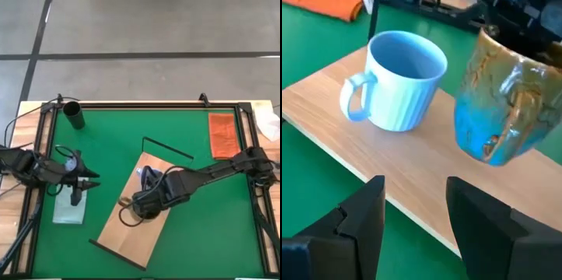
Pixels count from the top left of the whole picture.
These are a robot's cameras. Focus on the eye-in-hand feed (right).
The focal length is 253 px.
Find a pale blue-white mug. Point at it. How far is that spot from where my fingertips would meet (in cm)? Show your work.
Where the fingertips would meet: pixel (417, 186), depth: about 11.0 cm
Pale blue-white mug: pixel (395, 82), depth: about 25.1 cm
Forward = object depth - fingertip depth = 25.1 - 11.0 = 14.1 cm
Right of the fingertips: about -0.8 cm
Down from the fingertips: about -8.0 cm
Straight-line distance = sqrt(forward^2 + right^2 + down^2) = sqrt(14.1^2 + (-0.8)^2 + (-8.0)^2) = 16.2 cm
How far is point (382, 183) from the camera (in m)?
0.10
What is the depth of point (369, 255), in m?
0.07
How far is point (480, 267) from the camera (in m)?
0.07
